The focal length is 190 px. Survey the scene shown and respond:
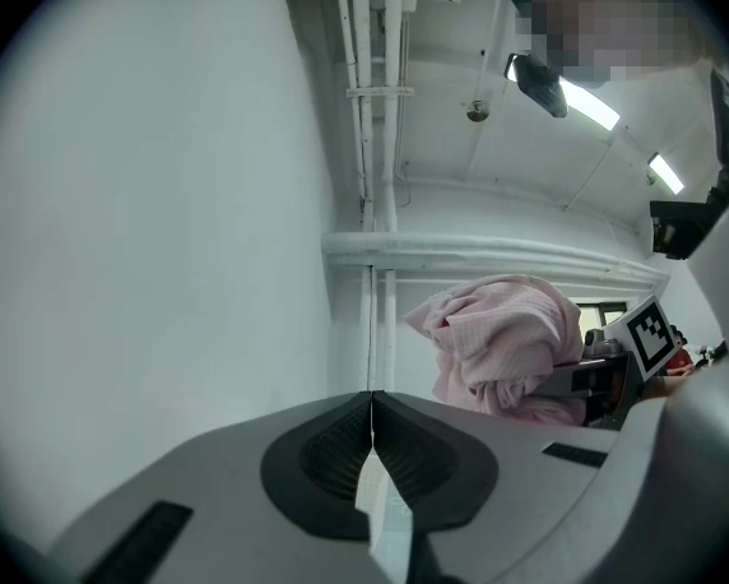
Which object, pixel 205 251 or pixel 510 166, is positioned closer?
pixel 205 251

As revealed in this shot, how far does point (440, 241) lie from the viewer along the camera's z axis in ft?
4.23

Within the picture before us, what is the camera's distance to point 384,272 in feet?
5.44

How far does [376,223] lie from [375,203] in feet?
0.79

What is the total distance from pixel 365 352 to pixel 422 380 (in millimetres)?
554

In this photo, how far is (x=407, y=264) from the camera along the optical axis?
1508 mm

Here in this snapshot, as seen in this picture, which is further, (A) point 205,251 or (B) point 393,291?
(B) point 393,291

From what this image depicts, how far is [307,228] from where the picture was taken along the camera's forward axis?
1.11 m

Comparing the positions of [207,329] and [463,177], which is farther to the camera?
[463,177]

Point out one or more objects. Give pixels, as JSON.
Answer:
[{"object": "cloth", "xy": [505, 346]}]

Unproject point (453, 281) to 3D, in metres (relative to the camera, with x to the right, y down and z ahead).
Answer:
(0.857, -0.108, 1.757)

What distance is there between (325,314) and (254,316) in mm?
877

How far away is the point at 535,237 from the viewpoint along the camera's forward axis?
5.635 ft

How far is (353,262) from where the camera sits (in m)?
1.52

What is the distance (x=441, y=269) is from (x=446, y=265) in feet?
0.97

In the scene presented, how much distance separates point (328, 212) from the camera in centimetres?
151.3

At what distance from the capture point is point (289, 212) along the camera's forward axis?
871mm

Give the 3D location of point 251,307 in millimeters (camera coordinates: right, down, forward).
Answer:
(-388, 53, 608)
